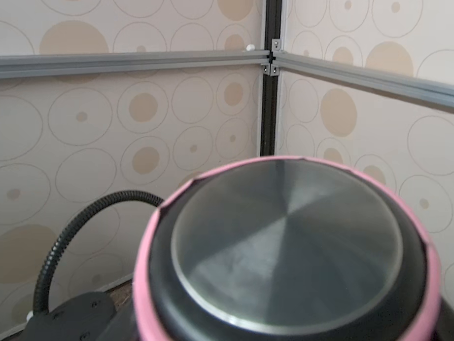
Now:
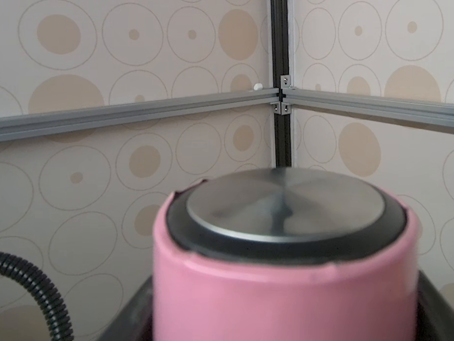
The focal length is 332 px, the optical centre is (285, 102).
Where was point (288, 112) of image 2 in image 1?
[276, 73]
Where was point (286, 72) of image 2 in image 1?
[277, 35]
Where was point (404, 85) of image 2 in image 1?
[384, 58]
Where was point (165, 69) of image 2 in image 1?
[166, 23]
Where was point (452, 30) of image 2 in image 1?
[429, 14]
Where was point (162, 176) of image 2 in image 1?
[158, 122]
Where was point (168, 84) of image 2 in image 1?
[168, 38]
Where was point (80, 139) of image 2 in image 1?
[86, 82]
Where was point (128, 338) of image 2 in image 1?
on the gripper
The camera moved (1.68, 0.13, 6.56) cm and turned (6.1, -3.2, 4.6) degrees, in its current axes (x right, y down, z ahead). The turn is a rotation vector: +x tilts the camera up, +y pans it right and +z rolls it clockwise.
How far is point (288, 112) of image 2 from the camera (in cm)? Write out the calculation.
Match in image 1: (276, 73)
Lens distortion: small
Without the rotation = (276, 73) rotated by (-6.1, 3.2, -4.6) degrees = (294, 108)
Shift in x = 294 - 288 = 6 px, too small to triangulate
Estimated depth ≈ 81.2 cm
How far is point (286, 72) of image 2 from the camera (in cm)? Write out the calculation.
Match in image 1: (277, 35)
Lens distortion: small
Without the rotation = (277, 35) rotated by (-6.1, 3.2, -4.6) degrees = (292, 71)
Shift in x = 292 - 286 = 6 px, too small to triangulate
Estimated depth ≈ 80.1 cm
